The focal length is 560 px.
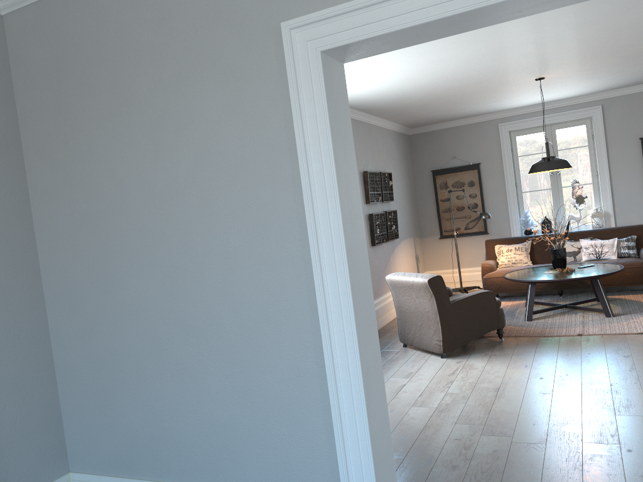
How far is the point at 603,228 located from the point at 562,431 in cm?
512

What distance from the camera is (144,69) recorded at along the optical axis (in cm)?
240

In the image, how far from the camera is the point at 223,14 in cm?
221

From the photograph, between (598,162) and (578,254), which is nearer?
(578,254)

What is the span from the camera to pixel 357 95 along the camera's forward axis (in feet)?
19.9

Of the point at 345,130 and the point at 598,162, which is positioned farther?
the point at 598,162

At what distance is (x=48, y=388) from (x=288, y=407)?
1.32 m

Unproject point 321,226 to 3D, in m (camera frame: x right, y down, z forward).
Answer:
(0.00, -0.04, 2.09)

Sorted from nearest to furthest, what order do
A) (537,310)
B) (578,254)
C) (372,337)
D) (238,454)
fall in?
(372,337)
(238,454)
(537,310)
(578,254)

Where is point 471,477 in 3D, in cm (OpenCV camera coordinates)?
(79, 127, 294)

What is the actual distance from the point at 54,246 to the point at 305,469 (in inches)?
63.1

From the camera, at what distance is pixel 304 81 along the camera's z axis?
6.78ft

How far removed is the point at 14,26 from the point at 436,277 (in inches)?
152

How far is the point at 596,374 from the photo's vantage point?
4.28 metres

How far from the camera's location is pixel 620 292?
23.6 feet

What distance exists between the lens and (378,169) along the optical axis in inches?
302

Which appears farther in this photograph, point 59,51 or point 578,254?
point 578,254

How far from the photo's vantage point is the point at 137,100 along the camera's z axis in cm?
243

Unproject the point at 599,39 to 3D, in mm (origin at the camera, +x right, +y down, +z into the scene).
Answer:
(2512, -1786, 5033)

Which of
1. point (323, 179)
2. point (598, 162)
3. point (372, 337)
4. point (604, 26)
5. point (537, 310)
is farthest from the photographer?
point (598, 162)

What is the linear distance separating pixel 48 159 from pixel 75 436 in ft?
4.53

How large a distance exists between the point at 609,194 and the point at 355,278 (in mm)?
7235

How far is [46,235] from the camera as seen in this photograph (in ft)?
9.00
